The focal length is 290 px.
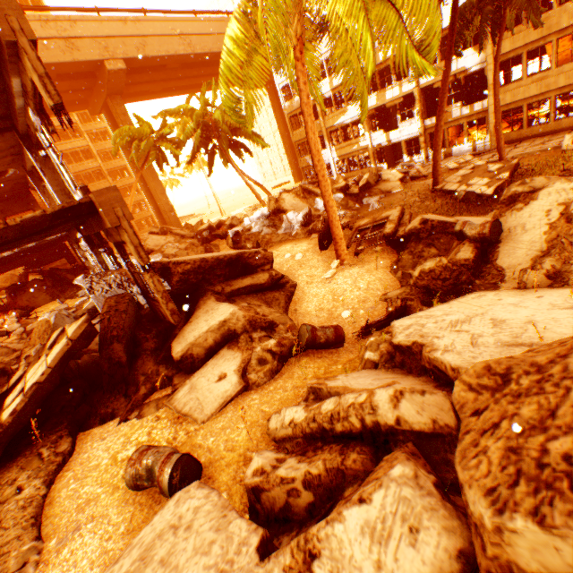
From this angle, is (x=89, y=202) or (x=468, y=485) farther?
(x=89, y=202)

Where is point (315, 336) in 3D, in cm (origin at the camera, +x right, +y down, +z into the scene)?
(62, 105, 608)

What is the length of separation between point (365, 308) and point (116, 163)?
183 ft

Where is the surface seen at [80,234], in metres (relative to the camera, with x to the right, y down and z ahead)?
(-7.01, -1.78, 9.73)

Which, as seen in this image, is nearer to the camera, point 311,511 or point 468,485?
point 468,485

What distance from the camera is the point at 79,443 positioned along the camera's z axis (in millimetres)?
5477

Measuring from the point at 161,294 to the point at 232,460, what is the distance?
12.4 ft

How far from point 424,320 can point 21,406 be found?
7.04 m

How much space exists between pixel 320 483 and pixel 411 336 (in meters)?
2.46

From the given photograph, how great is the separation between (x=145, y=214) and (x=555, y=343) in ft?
194

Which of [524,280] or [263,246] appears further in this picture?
[263,246]

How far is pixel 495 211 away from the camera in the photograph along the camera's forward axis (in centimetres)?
714

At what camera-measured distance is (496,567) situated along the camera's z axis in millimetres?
1459

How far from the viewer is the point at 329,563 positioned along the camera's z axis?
193cm

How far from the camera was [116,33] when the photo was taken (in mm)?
24453

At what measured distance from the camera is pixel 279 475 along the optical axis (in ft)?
10.2

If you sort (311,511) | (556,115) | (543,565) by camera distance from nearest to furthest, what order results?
(543,565)
(311,511)
(556,115)

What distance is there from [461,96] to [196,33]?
27.0m

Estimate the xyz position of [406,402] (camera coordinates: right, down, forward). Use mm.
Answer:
(1213, 1177, 2908)

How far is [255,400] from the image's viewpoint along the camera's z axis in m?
4.95

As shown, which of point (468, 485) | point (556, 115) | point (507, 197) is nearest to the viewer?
point (468, 485)

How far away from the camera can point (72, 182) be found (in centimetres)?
748

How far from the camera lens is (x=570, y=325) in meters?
3.35
